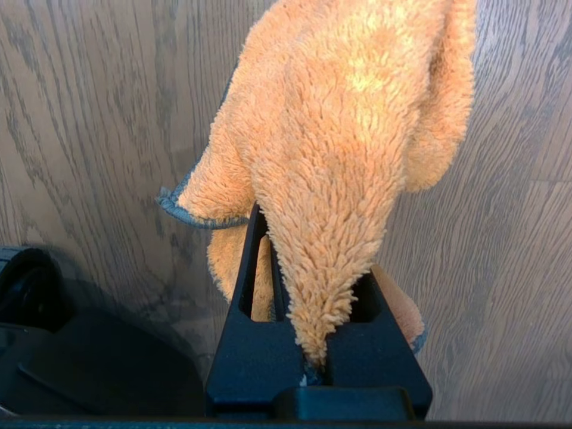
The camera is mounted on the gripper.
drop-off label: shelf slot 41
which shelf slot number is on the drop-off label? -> the label says shelf slot 41.
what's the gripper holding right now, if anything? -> it's holding a fluffy orange cloth between its fingers.
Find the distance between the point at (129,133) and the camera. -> 0.417 m.
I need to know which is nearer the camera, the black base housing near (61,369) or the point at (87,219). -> The black base housing near (61,369).
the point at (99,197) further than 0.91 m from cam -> Nope.
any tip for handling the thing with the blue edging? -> grip a fold firmly
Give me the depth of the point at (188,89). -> 0.394 m.
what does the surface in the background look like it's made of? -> it looks like wood, with a visible grain.
